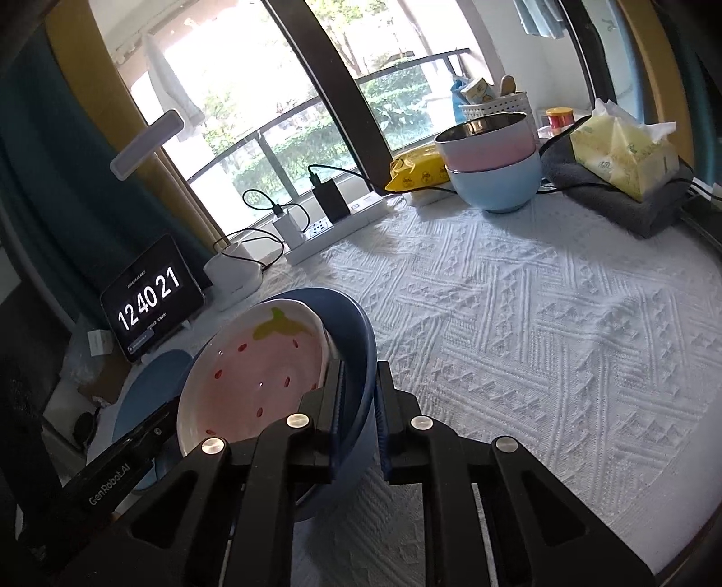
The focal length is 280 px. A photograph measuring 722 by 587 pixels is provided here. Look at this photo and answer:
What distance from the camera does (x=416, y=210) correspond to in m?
0.404

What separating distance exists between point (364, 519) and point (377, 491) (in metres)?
0.021

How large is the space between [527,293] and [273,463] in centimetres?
21.5

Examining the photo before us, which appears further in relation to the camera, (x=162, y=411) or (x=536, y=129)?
(x=536, y=129)

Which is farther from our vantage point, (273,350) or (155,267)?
(155,267)

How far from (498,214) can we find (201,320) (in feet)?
1.694

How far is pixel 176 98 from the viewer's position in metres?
0.802

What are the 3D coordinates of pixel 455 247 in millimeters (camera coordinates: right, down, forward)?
(108, -52, 289)

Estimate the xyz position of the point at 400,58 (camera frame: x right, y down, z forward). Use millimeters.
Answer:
(321, -1734, 1467)

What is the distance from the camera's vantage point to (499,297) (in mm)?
209

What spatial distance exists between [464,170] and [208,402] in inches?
12.48

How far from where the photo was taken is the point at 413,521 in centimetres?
11.5

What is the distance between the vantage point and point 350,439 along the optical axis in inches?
3.80

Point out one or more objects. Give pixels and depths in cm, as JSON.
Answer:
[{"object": "white tablecloth", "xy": [519, 324], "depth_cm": 18.0}]

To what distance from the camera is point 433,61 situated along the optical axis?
1.495 meters

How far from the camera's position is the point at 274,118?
1.588 m

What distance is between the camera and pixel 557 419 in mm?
118

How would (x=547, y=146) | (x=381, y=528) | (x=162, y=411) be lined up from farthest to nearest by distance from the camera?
(x=547, y=146)
(x=162, y=411)
(x=381, y=528)
